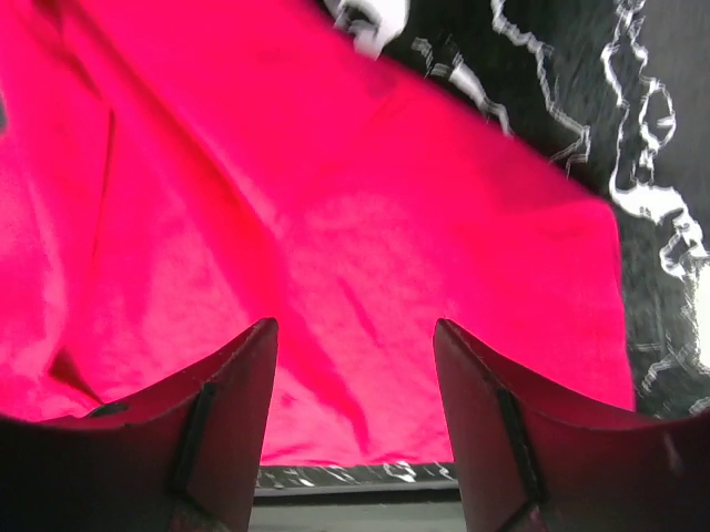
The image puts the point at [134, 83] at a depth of 6.4 inches.
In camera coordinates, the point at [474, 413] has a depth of 3.9 inches.
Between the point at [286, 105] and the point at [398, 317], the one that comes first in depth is the point at [286, 105].
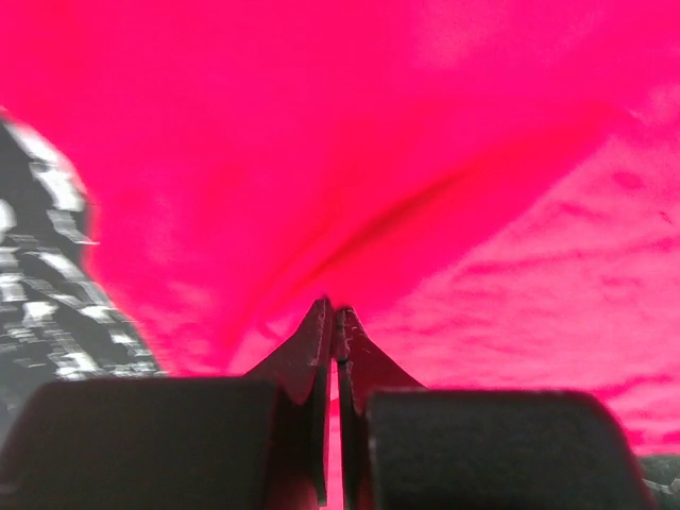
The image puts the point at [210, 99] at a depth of 6.2 inches.
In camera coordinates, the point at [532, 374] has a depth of 8.1 inches.
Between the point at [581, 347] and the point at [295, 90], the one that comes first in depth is the point at [295, 90].
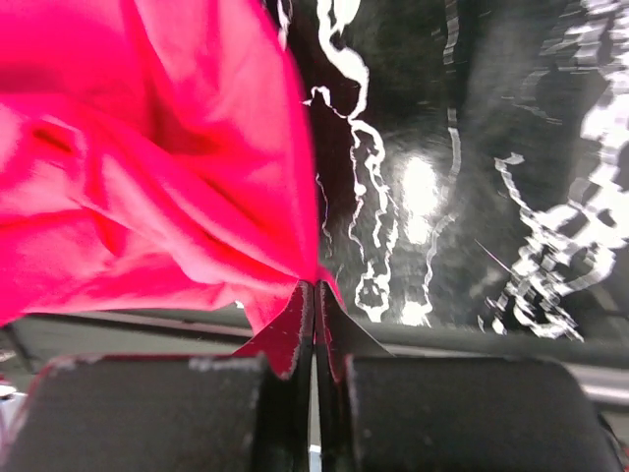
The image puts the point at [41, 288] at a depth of 10.2 inches.
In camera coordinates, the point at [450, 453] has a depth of 1.2 inches.
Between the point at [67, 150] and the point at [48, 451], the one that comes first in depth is the point at [48, 451].
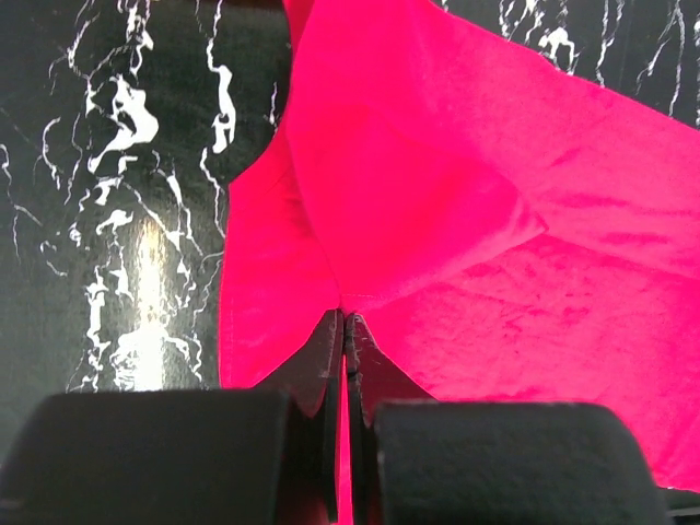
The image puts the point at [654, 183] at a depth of 13.8 inches.
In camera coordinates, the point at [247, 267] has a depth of 11.0 inches.
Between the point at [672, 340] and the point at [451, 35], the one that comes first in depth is the point at [451, 35].
